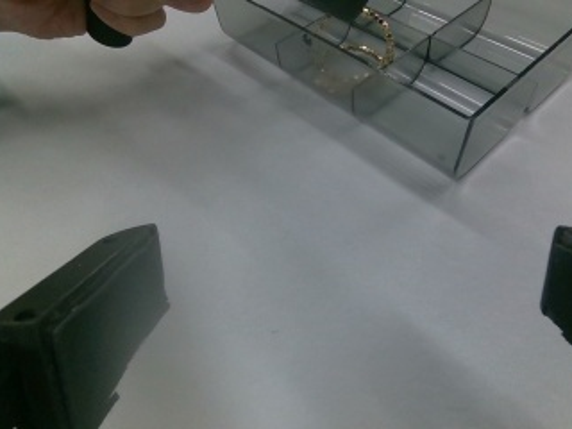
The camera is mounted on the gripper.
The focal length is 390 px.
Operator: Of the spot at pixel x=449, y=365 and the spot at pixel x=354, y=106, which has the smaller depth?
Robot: The spot at pixel x=449, y=365
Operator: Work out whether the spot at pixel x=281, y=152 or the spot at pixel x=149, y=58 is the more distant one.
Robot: The spot at pixel x=149, y=58
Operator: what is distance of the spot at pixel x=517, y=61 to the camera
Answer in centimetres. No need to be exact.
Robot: 21 cm
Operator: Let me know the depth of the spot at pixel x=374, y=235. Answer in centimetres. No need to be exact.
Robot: 17 cm
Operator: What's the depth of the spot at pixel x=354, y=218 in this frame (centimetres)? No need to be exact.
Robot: 17 cm
